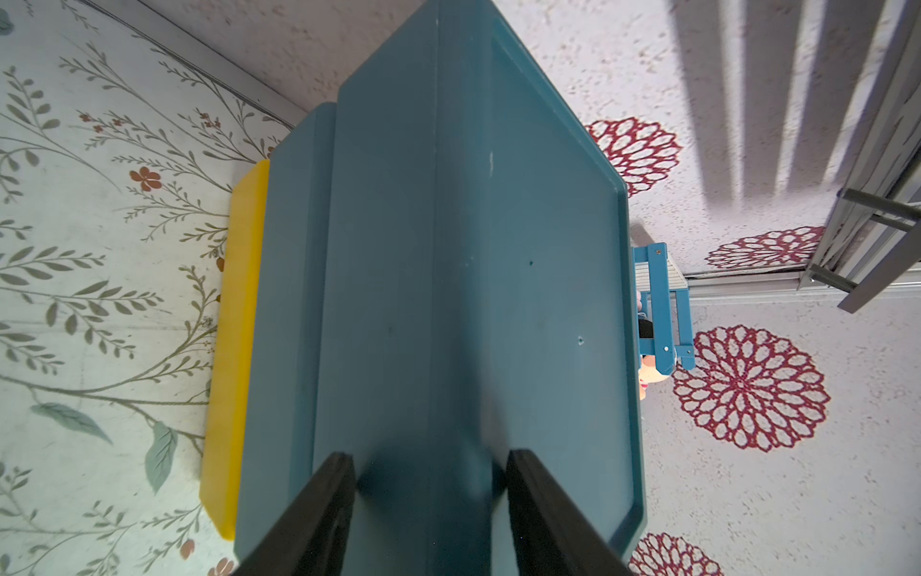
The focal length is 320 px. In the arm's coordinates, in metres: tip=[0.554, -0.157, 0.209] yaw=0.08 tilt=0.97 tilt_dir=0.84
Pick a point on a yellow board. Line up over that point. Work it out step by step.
Yellow board: pixel (222, 461)
Going straight down, the gripper lands at: (438, 466)
Gap right in the image ~ -0.018 m
Gap up in the image ~ -0.030 m
Image right, in the arm's axes = (cos(yaw), sin(yaw)) = (cos(0.08), sin(0.08)) = (0.997, 0.080)
Image up, in the arm's axes = (-sin(yaw), cos(yaw)) = (-0.080, 0.997)
Move = gap right * image right + gap up * image up = -0.018 * (0.997, 0.080) + (-0.030) * (-0.080, 0.997) = (-0.016, -0.031) m
New position = tip + move = (0.554, -0.157) + (-0.016, -0.031) = (0.538, -0.188) m
Length of the move = sqrt((-0.016)**2 + (-0.031)**2) = 0.035 m
Lined up to begin with (within 0.02 m)? 0.035 >= 0.02, so no
